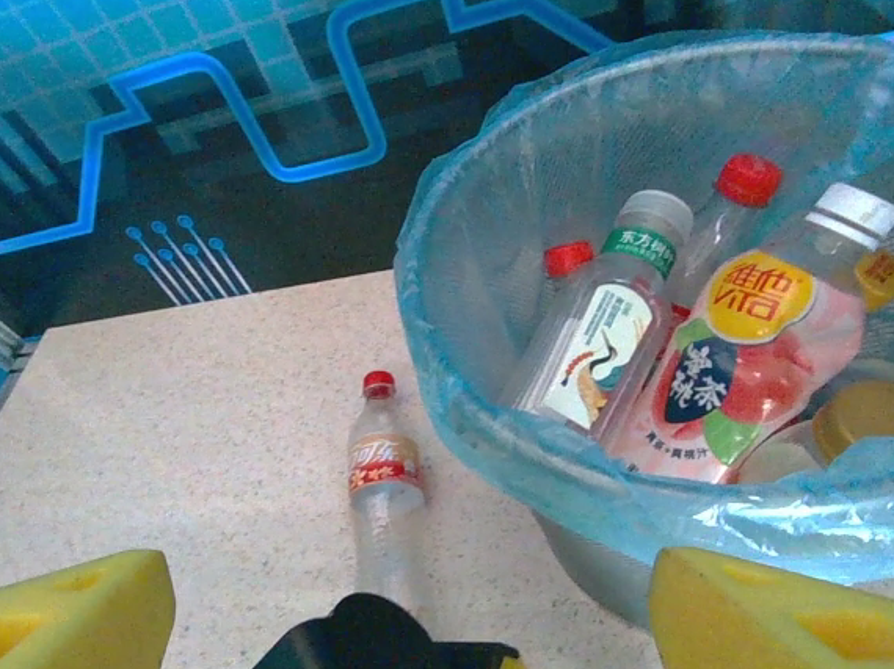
- Would light from a torch held at the red cap at 748,180 have to travel left or right across the picture to reach the bottle at 584,365?
- Left.
- Is the bottle at 584,365 neither left of the centre nor in the exact middle of the photo?
- Yes.
- Relative to the red cap at 748,180, which way, left or right in the camera view, is the gripper's sideways misalignment?
- Left.
- With y pointing up, when moving the mouse from the red cap at 748,180 to the bottle at 584,365, is the vertical offset negative or positive?
- Negative.
